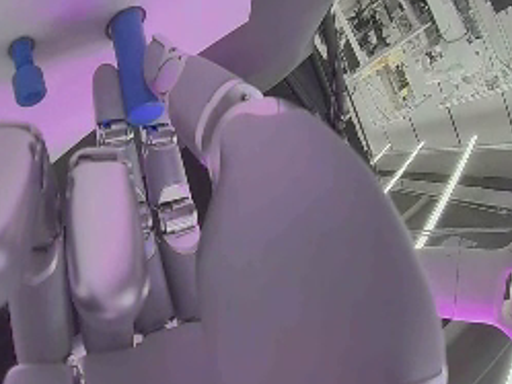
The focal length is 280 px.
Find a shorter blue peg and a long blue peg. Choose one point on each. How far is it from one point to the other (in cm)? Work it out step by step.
Shorter blue peg: at (25, 70), depth: about 8.9 cm
Long blue peg: at (134, 66), depth: about 12.1 cm
Difference across the image: about 3.5 cm
Depth difference = 12.1 - 8.9 = 3.2 cm
Total distance = sqrt(difference across the image^2 + depth difference^2) = sqrt(3.5^2 + 3.2^2) = 4.7 cm
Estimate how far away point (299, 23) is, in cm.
33.8
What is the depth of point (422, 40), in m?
2.806
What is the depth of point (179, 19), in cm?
16.6
